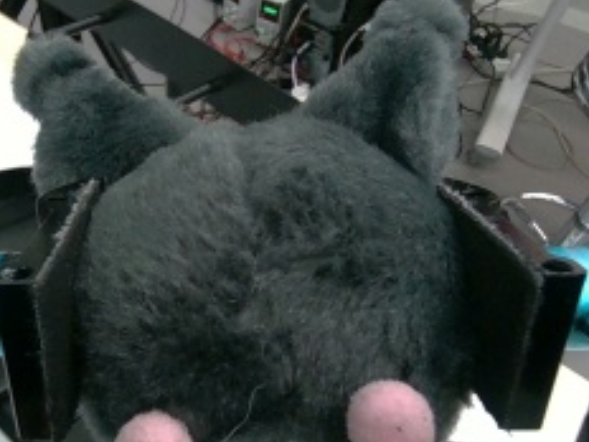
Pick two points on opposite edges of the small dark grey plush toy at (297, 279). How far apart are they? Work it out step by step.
True size: about 6.1 cm
Edge pixels: (76, 294), (461, 269)
Size in the image = sqrt((461 - 76)^2 + (294 - 269)^2) = 386 px
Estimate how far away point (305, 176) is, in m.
0.085
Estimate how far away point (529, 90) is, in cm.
165.1
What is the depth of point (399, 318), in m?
0.082
